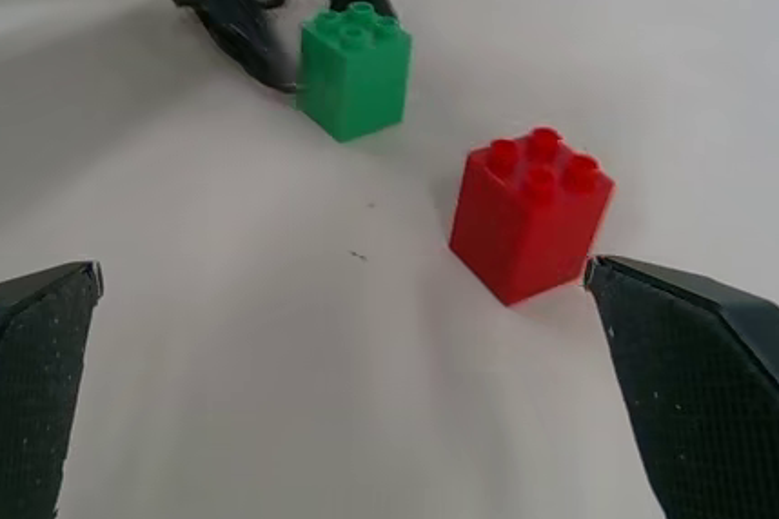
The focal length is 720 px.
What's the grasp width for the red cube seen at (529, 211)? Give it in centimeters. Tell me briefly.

The real-world width of the red cube seen at (529, 211) is close to 4.3cm.

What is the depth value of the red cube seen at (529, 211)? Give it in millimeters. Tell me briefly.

The red cube seen at (529, 211) appears at a camera distance of 204mm.

